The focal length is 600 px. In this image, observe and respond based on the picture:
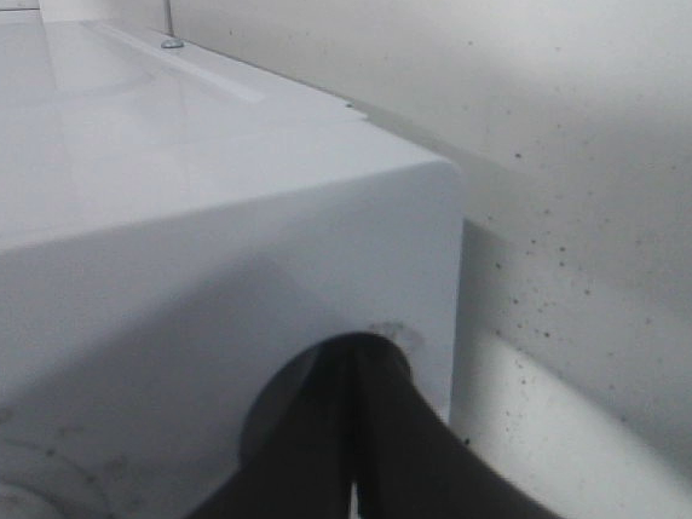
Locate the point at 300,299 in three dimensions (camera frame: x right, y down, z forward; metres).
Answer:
(-0.007, 0.006, 0.096)

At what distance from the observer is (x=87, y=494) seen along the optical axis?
3.39 inches

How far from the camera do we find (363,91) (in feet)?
0.53

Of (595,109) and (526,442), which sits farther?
(526,442)

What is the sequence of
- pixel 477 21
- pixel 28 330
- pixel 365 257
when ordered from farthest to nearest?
pixel 477 21, pixel 365 257, pixel 28 330

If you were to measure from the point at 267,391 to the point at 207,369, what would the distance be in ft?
0.04

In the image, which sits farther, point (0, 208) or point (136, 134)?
point (136, 134)

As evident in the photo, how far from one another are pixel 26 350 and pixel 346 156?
2.29 inches

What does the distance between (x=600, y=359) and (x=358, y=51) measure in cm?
9.9

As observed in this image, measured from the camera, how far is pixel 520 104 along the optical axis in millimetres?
115

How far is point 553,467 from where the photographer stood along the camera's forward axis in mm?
126

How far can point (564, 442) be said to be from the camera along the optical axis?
4.80 inches

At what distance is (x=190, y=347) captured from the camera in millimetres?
88

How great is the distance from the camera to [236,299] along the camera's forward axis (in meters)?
0.09

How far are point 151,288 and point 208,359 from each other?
0.01m

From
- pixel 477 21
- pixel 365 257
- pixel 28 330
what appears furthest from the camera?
pixel 477 21

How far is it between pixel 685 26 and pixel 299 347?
7.4 centimetres

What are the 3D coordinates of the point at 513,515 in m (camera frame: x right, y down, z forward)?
(0.018, 0.028, 0.068)

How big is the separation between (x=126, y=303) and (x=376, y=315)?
1.69 inches

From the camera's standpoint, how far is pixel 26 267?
7.3 cm

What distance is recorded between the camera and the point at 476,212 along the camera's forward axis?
13.1 centimetres

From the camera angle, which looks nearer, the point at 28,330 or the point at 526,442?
the point at 28,330

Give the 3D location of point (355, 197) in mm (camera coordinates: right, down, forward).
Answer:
(1, -10, 97)
